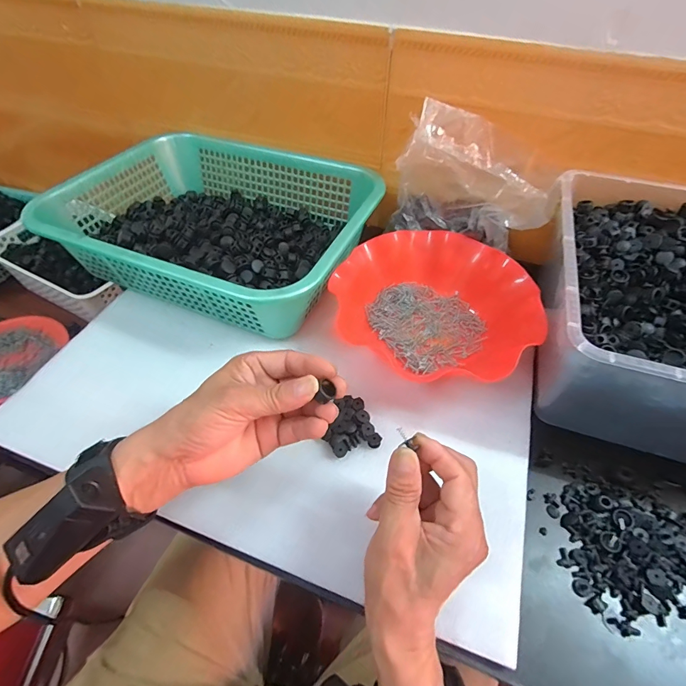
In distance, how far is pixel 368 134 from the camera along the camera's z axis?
0.529 meters

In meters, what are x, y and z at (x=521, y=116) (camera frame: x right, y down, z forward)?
(0.210, -0.267, 0.448)

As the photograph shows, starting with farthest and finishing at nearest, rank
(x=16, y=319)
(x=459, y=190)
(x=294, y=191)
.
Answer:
(x=16, y=319) > (x=294, y=191) > (x=459, y=190)

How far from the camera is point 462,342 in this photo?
454 mm

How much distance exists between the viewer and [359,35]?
1.452 ft

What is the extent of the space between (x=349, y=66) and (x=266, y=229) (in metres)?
0.227

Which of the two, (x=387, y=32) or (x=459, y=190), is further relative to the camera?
(x=459, y=190)

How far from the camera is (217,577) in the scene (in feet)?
1.365

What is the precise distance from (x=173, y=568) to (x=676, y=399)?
1.681ft

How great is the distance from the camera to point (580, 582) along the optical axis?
1.024 feet

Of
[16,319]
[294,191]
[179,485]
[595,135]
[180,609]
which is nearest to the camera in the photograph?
[179,485]

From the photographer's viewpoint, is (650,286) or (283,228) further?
(283,228)

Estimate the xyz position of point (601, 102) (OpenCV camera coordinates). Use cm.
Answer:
(28.1, -26.2, 41.4)

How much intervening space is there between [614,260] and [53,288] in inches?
35.02

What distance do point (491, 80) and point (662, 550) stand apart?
50.0cm

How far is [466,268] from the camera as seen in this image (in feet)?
1.576

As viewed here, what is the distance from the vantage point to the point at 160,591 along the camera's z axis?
0.408 metres

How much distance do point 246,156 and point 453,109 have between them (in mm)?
309

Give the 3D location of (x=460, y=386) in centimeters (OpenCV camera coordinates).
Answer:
(13.0, 4.8, 42.2)

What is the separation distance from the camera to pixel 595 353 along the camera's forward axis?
28.6cm

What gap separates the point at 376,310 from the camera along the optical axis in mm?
473

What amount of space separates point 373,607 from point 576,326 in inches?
9.88

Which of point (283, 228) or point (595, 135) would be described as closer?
point (595, 135)
